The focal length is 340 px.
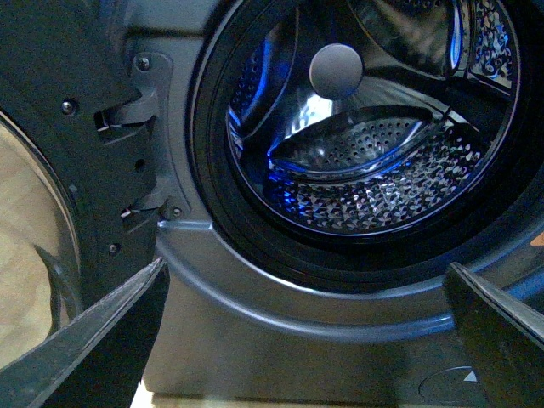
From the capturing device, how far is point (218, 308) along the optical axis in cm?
43.2

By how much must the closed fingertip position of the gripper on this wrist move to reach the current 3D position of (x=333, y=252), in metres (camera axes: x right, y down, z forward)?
(0.071, 0.040, 0.347)

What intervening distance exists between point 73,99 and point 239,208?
0.197 metres

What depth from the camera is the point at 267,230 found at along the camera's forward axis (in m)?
0.402

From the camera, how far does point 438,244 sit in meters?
0.428

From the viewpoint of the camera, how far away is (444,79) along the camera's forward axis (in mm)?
591

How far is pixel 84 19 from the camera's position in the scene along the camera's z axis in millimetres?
202

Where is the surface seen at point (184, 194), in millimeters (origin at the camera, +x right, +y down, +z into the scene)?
(-88, -15, 343)

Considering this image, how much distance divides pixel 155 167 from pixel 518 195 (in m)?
0.380

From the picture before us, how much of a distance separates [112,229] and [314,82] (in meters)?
0.551

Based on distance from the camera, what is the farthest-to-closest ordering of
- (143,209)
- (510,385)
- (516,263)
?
1. (516,263)
2. (143,209)
3. (510,385)

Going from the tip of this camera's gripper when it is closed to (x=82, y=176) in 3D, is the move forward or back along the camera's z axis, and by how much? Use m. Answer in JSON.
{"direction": "forward", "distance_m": 0.123}

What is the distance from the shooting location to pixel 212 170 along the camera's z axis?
13.13 inches

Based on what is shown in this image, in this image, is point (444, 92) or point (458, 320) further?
point (444, 92)

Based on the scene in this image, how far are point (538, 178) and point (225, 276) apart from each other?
0.358m

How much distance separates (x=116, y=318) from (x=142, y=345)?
0.017m

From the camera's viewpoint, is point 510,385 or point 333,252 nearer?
point 510,385

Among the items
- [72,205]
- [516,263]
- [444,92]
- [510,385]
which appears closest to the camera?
[510,385]

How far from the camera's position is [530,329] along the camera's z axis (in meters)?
0.069

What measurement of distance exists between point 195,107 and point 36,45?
127mm

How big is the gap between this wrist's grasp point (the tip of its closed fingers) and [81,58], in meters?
0.197

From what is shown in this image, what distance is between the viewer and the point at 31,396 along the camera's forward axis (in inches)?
2.15

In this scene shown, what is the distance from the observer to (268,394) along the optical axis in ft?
1.824

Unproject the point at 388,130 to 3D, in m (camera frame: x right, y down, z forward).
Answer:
(0.236, -0.159, 0.687)

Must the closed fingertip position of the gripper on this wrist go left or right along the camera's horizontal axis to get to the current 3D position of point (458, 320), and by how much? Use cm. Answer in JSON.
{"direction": "right", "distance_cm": 4.0}

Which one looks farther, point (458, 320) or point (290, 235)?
point (290, 235)

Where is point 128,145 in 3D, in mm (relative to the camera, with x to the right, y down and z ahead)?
(-110, -49, 260)
